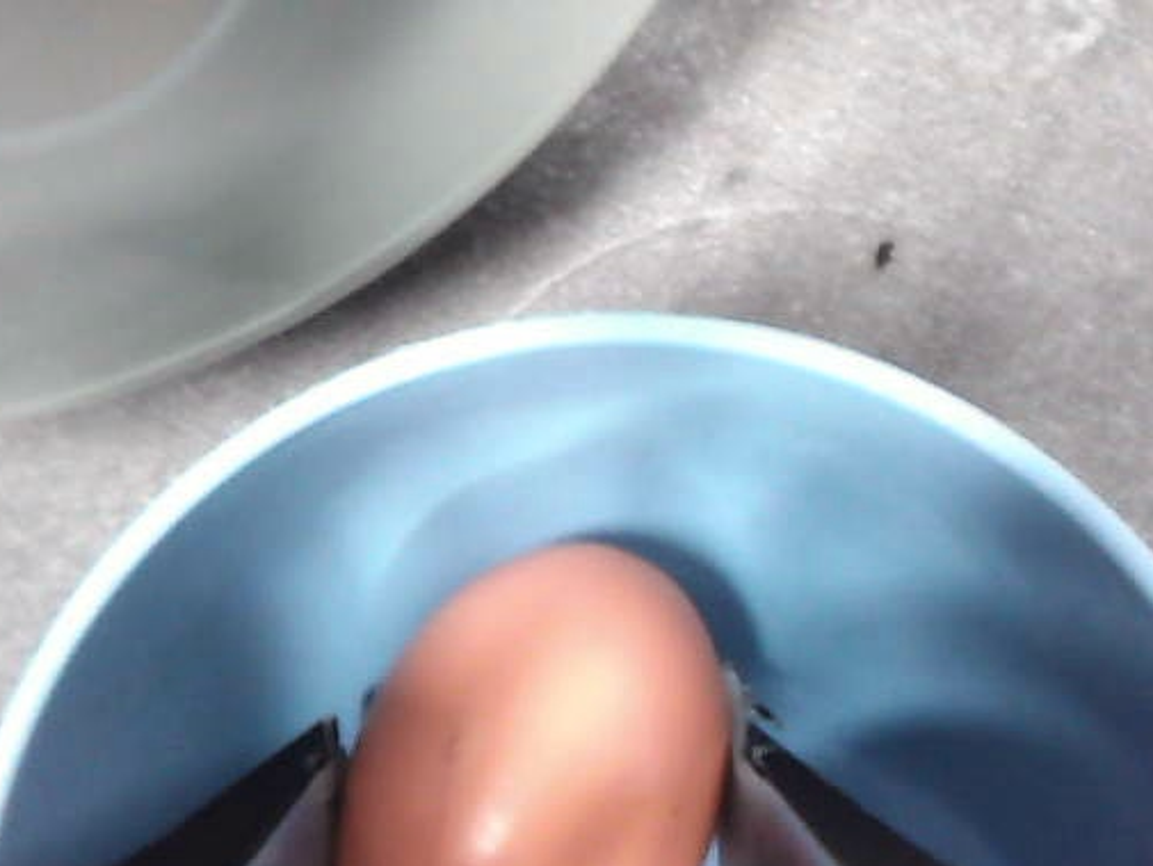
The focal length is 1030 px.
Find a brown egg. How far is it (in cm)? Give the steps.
Position in the image: (537, 775)
Edges: (364, 728), (699, 862)
Apparent size = √((699 - 364)² + (862 - 728)²) = 361 px
Actual size ≈ 4.0 cm
Depth = focal length × actual size / apparent size = 1030 × 4.0 / 361 = 11.4 cm
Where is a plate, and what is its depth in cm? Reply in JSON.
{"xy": [60, 204], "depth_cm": 14.1}
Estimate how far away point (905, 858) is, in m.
0.095
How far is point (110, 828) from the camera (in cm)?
10.4
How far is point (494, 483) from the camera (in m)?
0.117
